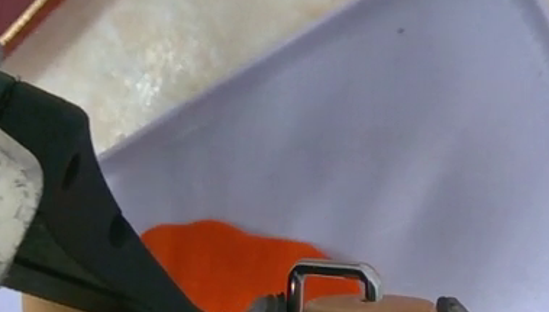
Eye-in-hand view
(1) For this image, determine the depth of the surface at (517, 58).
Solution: 231 millimetres
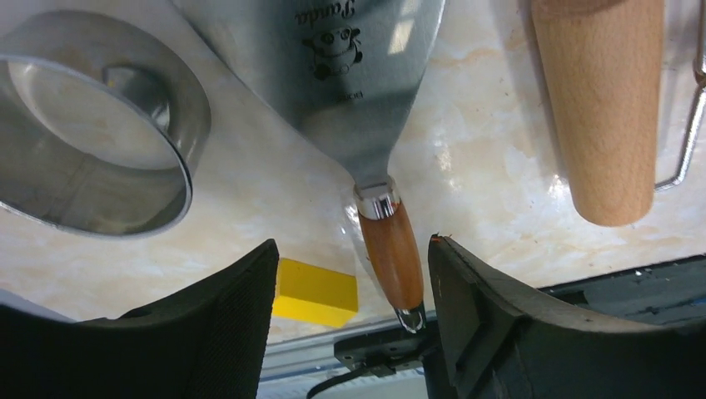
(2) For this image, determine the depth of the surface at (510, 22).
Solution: 117 millimetres
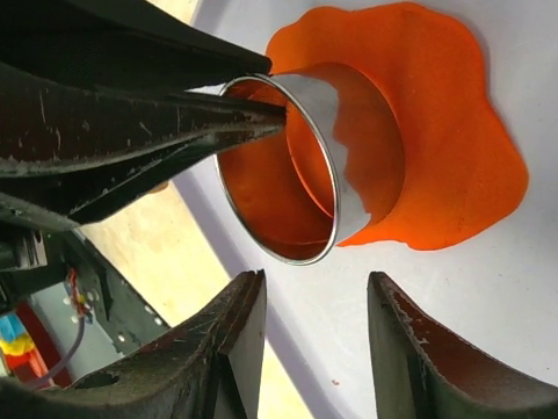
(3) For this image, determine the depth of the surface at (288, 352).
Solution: 286 millimetres
